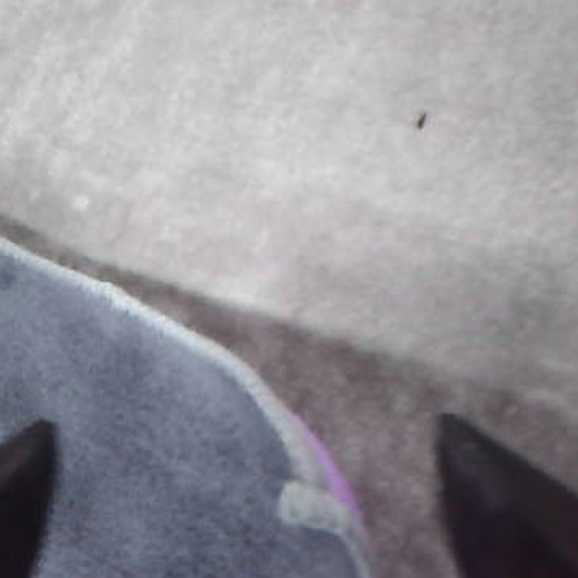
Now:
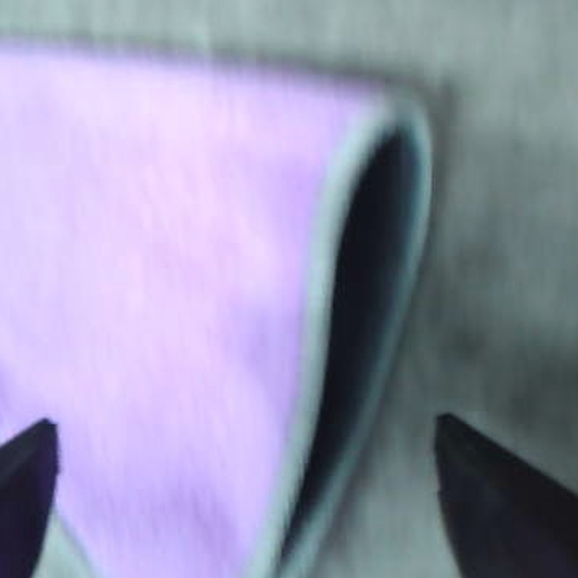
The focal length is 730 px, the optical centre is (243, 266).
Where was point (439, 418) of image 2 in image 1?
on the gripper
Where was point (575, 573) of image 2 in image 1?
on the gripper
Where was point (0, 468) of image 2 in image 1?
on the gripper
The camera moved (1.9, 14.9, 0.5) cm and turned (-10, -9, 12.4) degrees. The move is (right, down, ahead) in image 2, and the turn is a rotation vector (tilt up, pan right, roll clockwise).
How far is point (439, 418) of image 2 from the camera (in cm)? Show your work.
Same point in image 1: it moves with the camera, so can't triangulate
Estimated depth ≈ 12.5 cm
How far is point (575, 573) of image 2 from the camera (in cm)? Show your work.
Same point in image 1: it moves with the camera, so can't triangulate
Estimated depth ≈ 8.0 cm
